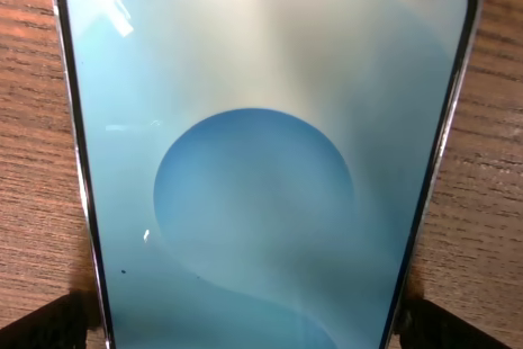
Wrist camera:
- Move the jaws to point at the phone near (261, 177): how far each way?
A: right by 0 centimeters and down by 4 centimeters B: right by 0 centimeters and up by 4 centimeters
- B: right by 0 centimeters and up by 4 centimeters
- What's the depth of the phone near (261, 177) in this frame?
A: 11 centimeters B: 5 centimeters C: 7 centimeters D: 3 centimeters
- C: 7 centimeters
